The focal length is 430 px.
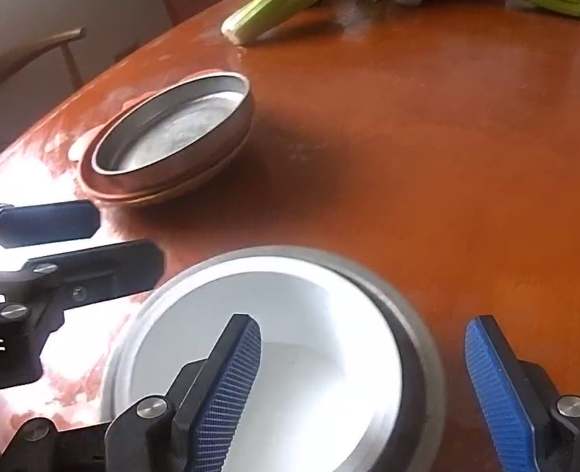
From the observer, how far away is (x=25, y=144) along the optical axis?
435 mm

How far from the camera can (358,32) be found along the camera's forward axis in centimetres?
49.3

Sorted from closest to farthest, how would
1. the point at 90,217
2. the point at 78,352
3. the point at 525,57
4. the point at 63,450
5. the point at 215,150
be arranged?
the point at 63,450 → the point at 90,217 → the point at 78,352 → the point at 215,150 → the point at 525,57

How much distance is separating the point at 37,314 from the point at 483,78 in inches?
16.97

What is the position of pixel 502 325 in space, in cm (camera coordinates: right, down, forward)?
(11.4, 5.0, 20.8)

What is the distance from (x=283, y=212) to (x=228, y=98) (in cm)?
12.6

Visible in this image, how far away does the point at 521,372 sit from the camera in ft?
0.272

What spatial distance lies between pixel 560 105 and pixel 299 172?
26.6 cm

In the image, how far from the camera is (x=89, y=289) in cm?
12.6

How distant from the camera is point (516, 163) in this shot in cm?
29.2

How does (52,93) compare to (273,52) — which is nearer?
(273,52)

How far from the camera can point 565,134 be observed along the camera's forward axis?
30.9 centimetres

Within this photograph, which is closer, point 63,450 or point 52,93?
point 63,450

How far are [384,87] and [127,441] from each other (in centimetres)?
38.6

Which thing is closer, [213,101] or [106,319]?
[106,319]

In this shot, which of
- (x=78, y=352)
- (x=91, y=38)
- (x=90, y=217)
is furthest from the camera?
(x=91, y=38)

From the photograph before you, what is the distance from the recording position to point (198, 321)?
17.8 cm

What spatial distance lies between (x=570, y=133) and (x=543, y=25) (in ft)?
0.972

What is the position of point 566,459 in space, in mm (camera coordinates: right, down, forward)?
(49, 44, 60)

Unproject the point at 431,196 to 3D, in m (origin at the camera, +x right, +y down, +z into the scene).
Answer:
(0.097, -0.027, 0.282)

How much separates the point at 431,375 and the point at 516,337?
8.1cm

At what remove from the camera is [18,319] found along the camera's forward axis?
87mm

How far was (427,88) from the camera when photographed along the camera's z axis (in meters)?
0.380
